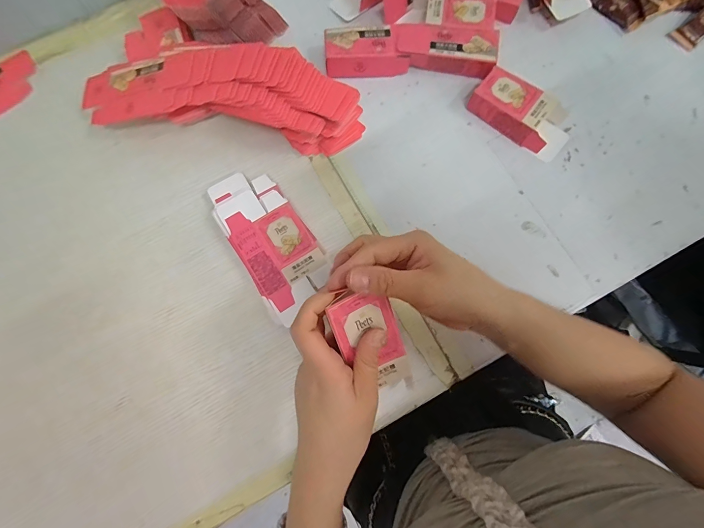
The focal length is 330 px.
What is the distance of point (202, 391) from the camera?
0.378m

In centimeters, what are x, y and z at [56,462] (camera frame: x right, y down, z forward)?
(-31.8, 21.3, 35.6)

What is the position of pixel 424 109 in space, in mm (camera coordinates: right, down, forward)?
(96, -206, 442)

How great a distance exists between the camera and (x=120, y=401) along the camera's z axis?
37.4cm

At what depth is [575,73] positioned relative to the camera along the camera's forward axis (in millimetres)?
442

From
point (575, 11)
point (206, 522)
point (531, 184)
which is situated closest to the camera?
point (206, 522)

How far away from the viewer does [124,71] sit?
1.389ft

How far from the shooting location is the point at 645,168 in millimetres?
421

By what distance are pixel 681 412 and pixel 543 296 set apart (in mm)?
151

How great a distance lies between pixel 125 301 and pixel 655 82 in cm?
72.8

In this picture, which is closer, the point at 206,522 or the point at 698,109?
the point at 206,522

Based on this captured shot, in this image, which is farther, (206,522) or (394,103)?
(394,103)

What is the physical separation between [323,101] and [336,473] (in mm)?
373

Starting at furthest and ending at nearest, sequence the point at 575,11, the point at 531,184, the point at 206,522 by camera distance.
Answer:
the point at 575,11
the point at 531,184
the point at 206,522

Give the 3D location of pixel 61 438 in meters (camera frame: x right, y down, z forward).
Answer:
(-0.318, 0.191, 0.363)

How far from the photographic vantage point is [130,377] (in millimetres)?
383

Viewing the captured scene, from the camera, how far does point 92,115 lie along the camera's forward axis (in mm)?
426

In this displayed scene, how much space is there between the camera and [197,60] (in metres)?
0.397

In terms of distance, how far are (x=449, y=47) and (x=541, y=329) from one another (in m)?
0.372

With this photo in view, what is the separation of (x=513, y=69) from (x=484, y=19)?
8.0 centimetres

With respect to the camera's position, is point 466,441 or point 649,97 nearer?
point 466,441

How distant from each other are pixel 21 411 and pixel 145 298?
6.75 inches

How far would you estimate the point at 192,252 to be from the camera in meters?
0.413
